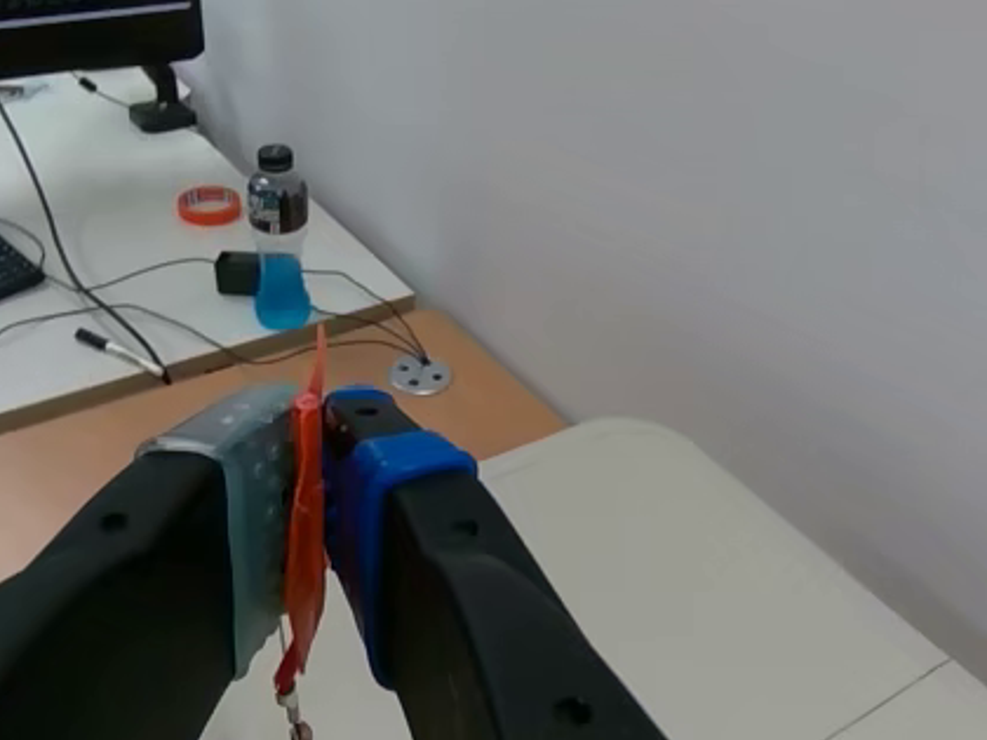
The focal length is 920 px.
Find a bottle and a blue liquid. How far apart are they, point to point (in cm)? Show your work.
Bottle: at (276, 191), depth: about 103.0 cm
Blue liquid: at (280, 292), depth: about 113.5 cm
Difference across the image: about 10.1 cm
Depth difference = 113.5 - 103.0 = 10.5 cm
Distance = sqrt(difference across the image^2 + depth difference^2) = sqrt(10.1^2 + 10.5^2) = 14.6 cm
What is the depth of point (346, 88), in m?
1.232
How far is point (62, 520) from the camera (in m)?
0.894
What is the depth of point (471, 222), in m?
1.071
